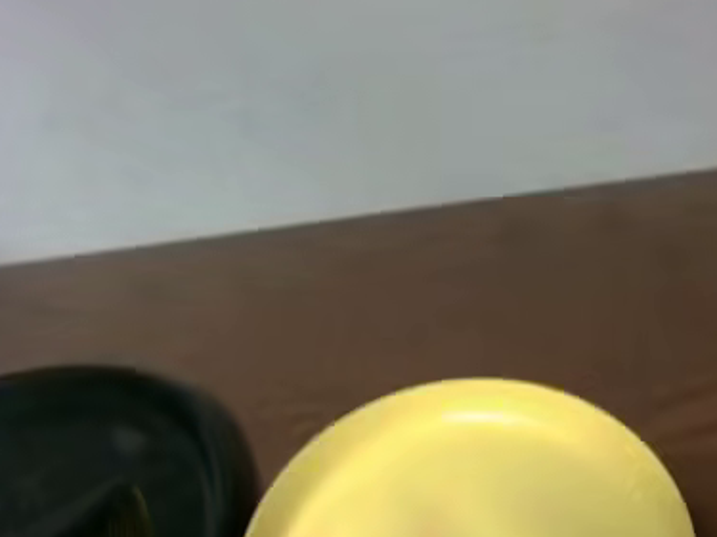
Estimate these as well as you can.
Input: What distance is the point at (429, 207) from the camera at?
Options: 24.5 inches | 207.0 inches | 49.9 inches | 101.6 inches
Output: 24.5 inches
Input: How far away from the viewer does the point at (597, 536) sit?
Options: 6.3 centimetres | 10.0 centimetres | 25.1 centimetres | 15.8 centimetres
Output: 25.1 centimetres
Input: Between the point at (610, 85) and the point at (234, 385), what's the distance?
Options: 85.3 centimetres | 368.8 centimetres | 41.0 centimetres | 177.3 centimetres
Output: 41.0 centimetres
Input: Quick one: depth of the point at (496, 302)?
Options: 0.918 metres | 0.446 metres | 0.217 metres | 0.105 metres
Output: 0.446 metres
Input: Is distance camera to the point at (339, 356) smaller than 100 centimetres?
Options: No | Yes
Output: Yes
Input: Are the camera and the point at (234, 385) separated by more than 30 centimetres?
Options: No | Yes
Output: Yes
